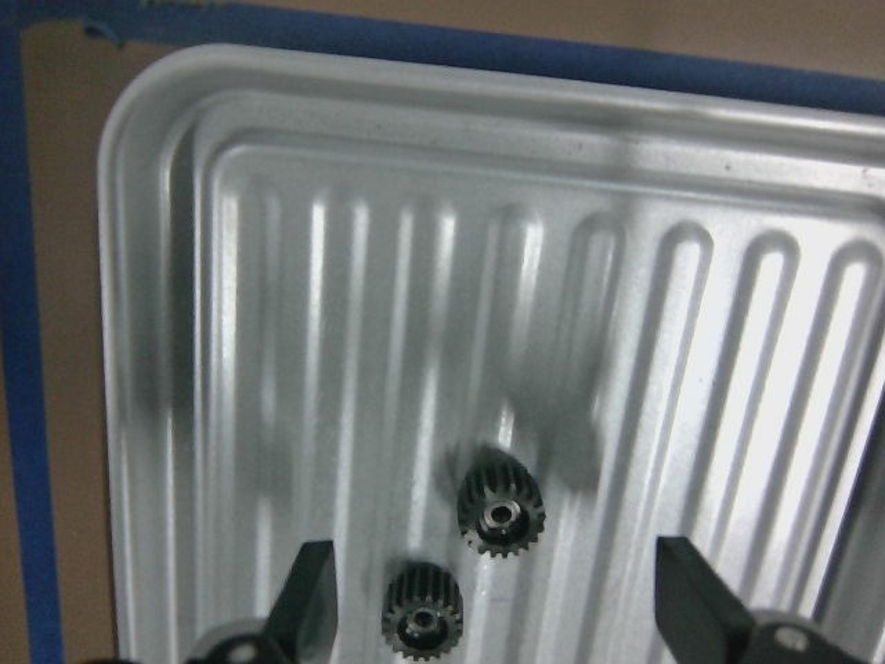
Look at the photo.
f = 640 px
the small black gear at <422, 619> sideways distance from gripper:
1.8 cm to the left.
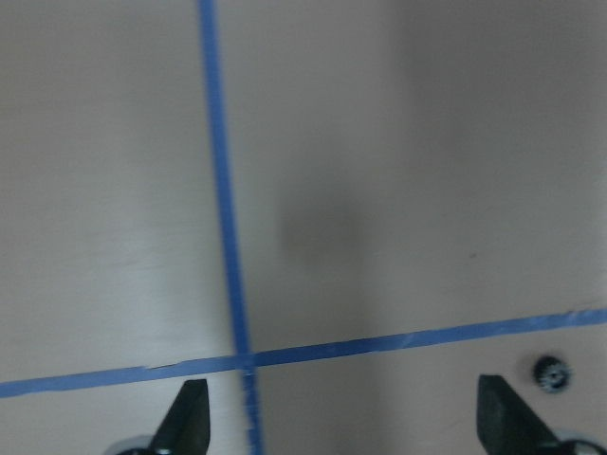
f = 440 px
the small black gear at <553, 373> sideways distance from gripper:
14.9 cm to the right.
